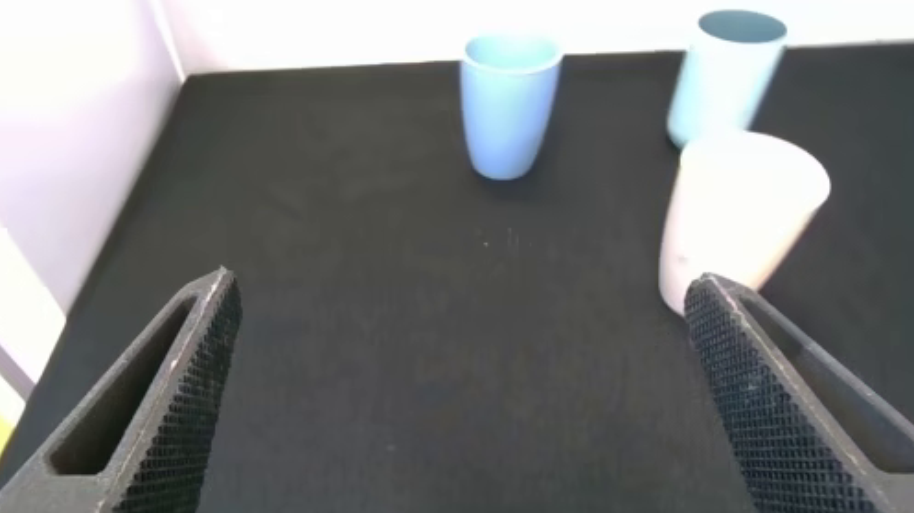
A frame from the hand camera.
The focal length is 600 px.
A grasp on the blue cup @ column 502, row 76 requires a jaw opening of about 6.9 centimeters.
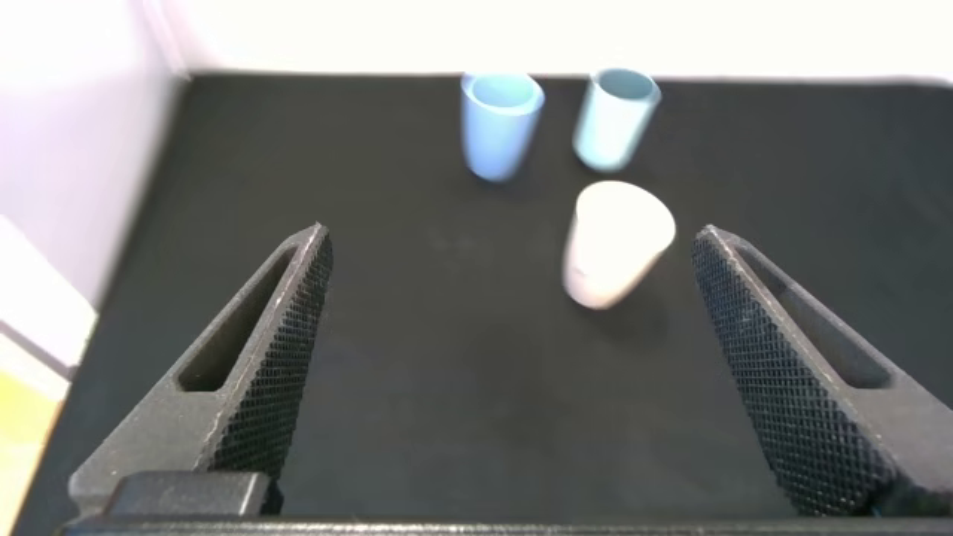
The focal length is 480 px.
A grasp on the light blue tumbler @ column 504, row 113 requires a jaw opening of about 7.2 centimeters.
